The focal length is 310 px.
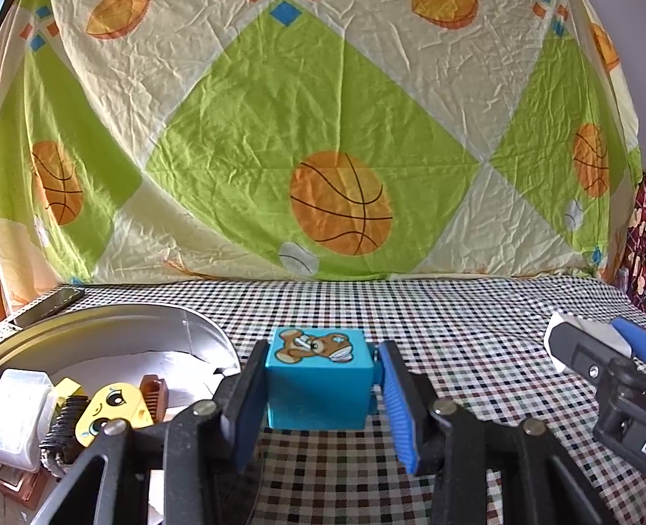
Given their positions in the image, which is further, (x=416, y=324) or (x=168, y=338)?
(x=416, y=324)

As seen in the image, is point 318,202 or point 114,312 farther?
point 318,202

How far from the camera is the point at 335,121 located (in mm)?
408

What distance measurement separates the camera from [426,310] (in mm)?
405

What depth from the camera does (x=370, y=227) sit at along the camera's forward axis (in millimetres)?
462

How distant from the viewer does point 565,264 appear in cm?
49.2

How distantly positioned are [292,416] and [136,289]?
1.580 feet

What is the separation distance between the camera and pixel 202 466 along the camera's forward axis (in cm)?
5.3

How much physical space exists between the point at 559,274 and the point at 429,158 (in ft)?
1.233

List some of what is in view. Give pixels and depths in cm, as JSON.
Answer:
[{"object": "counter", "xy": [458, 330], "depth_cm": 34.8}, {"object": "big sheet", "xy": [313, 119], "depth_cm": 40.5}, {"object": "round metal tin", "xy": [96, 325], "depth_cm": 25.4}, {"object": "blue block", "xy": [318, 380], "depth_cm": 10.2}]

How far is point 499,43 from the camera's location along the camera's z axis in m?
0.375

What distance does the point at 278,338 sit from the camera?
118mm

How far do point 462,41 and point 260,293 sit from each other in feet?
1.757

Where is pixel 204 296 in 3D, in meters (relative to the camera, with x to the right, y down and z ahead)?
(-0.182, 0.052, 0.445)

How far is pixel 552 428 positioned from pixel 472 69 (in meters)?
0.510

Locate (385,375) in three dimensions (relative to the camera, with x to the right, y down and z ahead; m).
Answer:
(0.022, 0.040, 0.103)

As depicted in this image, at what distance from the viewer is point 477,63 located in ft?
1.273
